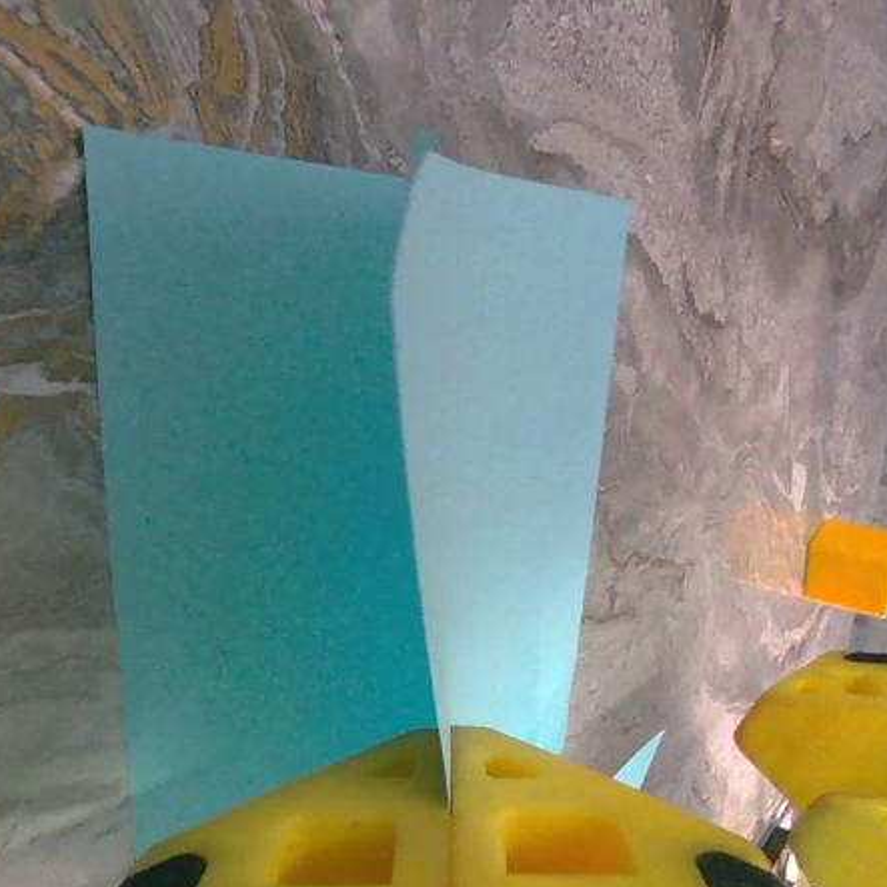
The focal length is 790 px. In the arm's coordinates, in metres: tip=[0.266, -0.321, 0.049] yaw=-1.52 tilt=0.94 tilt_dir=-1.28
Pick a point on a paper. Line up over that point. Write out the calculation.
Paper: at (249, 275)
Where the gripper would land: (264, 690)
Error right in the picture ≈ 0.002 m
Error up in the picture ≈ 0.058 m
Picture right, in the arm's axes = (cos(yaw), sin(yaw)) = (cos(-1.52), sin(-1.52)) = (0.051, -0.999)
Picture up, in the arm's axes = (-sin(yaw), cos(yaw)) = (0.999, 0.051)
Move = error right × picture right + error up × picture up = 0.002 × (0.051, -0.999) + 0.058 × (0.999, 0.051) = (0.058, 0.001) m
New position = tip + move = (0.266, -0.321) + (0.058, 0.001) = (0.324, -0.320) m
Distance to move = √(0.058² + 0.001²) = 0.058 m
Lined up to begin with (within 0.02 m)? 0.058 ≥ 0.02, so no
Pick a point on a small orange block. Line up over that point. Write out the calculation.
Small orange block: at (857, 565)
Where the gripper would land: (264, 690)
Error right in the picture ≈ 0.340 m
Error up in the picture ≈ -0.078 m (measured in the arm's xy plane; from this camera angle, the point appears above the landing spot)
Picture right, in the arm's axes = (cos(yaw), sin(yaw)) = (cos(-1.52), sin(-1.52)) = (0.051, -0.999)
Picture up, in the arm's axes = (-sin(yaw), cos(yaw)) = (0.999, 0.051)
Move = error right × picture right + error up × picture up = 0.340 × (0.051, -0.999) + (-0.078) × (0.999, 0.051) = (-0.061, -0.344) m
New position = tip + move = (0.266, -0.321) + (-0.061, -0.344) = (0.205, -0.665) m
Distance to move = √((-0.061)² + (-0.344)²) = 0.349 m
Lined up to begin with (within 0.02 m)? 0.349 ≥ 0.02, so no
